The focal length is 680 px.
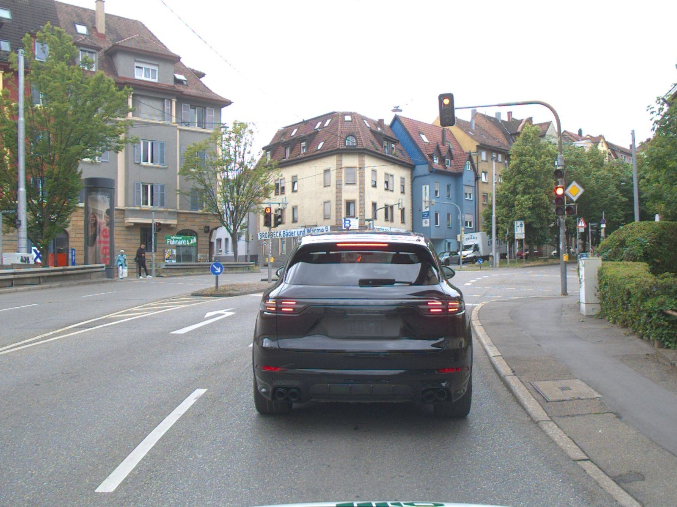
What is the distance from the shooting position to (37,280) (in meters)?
26.6

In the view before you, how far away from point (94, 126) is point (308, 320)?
25.1 m

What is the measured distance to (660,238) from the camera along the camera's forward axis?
15.7 m

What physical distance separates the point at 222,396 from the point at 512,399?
297cm

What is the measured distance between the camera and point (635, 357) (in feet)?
27.6

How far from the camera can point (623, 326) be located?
10930 mm

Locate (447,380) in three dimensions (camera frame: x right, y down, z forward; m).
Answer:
(0.88, 0.99, 5.53)

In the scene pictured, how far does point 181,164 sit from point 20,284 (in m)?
32.0

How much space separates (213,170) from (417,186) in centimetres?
2856

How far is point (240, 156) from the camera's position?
168 feet

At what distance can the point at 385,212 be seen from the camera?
77.0 metres

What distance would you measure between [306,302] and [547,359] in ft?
13.5

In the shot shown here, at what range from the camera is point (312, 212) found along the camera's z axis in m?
72.6

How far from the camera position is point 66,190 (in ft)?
96.8

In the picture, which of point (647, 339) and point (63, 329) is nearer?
point (647, 339)

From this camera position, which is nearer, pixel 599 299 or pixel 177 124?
pixel 599 299

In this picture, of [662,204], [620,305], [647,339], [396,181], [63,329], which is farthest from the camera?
[396,181]

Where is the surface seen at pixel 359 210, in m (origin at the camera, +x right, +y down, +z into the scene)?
(2.08, -4.17, 69.08)

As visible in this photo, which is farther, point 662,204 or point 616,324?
point 662,204

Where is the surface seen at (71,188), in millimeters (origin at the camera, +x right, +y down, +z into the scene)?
(-11676, -2706, 30145)

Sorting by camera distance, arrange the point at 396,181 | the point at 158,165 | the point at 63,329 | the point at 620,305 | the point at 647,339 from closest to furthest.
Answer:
the point at 647,339, the point at 620,305, the point at 63,329, the point at 158,165, the point at 396,181

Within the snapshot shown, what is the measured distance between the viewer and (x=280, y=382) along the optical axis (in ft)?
18.4

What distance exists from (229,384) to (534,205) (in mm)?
59287
